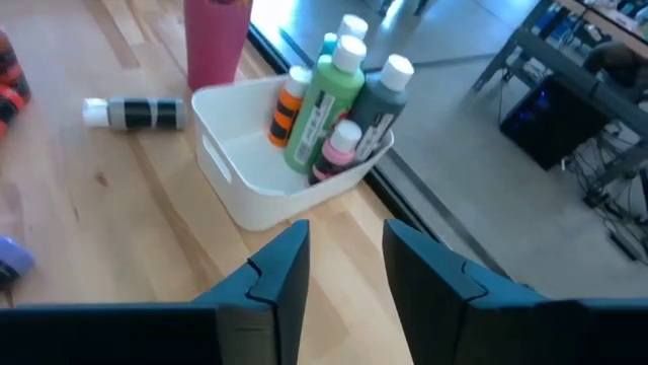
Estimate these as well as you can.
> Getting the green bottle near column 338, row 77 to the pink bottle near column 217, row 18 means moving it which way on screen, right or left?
left
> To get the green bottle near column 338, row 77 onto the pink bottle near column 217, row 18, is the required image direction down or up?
up
